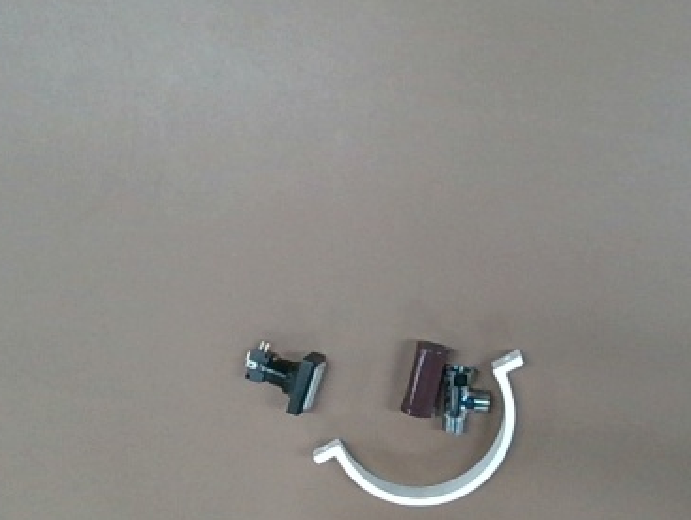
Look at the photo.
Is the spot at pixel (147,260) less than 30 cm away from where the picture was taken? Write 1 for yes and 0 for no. 0
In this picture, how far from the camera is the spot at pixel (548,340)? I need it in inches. around 24.2 in
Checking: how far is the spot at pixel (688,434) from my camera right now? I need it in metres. around 0.613 m
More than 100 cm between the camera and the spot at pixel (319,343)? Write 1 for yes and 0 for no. 0
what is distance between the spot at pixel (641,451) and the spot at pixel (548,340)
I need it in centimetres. around 13.2 cm
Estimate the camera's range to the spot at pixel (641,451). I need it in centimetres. around 61.8 cm
